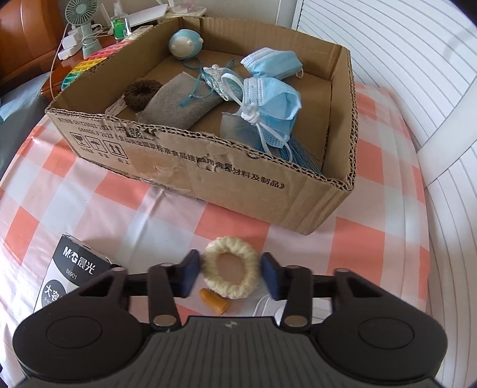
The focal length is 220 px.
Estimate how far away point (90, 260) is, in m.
0.139
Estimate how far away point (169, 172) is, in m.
0.157
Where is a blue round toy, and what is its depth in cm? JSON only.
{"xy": [185, 43], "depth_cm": 23.4}
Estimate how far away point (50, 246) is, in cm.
16.4
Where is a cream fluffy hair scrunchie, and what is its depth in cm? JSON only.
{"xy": [230, 274], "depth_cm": 14.7}
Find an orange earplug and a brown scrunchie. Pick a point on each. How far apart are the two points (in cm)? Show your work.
Orange earplug: at (215, 301), depth ≈ 14.7 cm
Brown scrunchie: at (142, 93), depth ≈ 21.0 cm
Difference in the image plane ≈ 21.0 cm
Depth difference = 21.0 - 14.7 = 6.3 cm
Total distance = √(difference in the image plane² + depth difference²) = √(21.0² + 6.3²) = 21.9 cm
